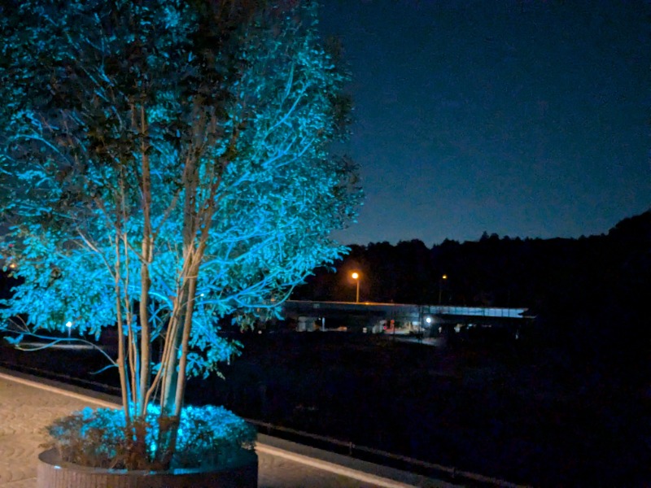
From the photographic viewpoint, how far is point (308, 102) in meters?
7.56

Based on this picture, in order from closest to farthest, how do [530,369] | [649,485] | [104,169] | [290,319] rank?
1. [104,169]
2. [649,485]
3. [530,369]
4. [290,319]

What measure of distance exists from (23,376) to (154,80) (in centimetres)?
1349

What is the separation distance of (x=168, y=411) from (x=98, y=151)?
2401 millimetres

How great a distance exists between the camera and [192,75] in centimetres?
671

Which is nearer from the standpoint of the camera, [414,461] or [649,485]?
[414,461]

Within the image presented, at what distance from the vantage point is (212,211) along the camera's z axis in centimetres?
680

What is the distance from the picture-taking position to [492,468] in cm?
1878

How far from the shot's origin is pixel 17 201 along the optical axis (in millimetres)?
7074

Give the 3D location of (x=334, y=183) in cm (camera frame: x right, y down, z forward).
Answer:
(10, -66, 825)

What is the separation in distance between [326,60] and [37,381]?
12.6 m

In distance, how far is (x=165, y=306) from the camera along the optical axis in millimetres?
8547

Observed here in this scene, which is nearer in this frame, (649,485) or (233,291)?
(233,291)

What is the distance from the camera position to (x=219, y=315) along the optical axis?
909 centimetres

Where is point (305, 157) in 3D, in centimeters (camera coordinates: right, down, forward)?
(-20, -89, 778)

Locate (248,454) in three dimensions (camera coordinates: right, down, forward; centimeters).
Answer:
(-67, 184, 663)

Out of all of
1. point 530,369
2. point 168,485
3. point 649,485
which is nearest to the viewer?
point 168,485

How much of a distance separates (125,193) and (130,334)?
1.37 meters

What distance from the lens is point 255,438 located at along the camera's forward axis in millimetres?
6977

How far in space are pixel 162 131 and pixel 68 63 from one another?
3.21 feet

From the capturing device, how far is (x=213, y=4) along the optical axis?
6.66 meters

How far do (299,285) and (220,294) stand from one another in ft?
3.38

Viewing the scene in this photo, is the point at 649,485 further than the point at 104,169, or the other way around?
the point at 649,485
